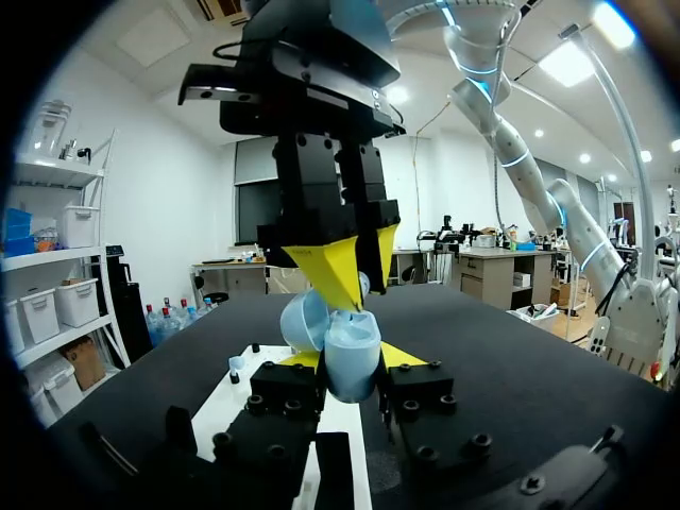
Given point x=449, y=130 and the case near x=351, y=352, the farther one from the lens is point x=449, y=130.
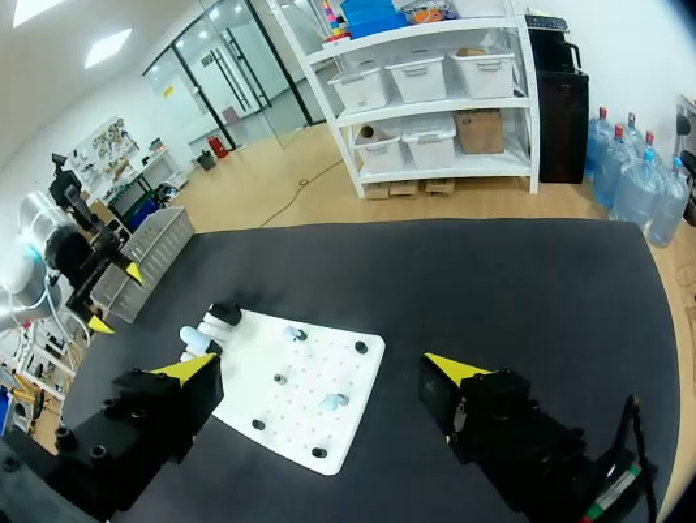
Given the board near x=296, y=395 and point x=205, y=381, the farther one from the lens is the board near x=296, y=395.
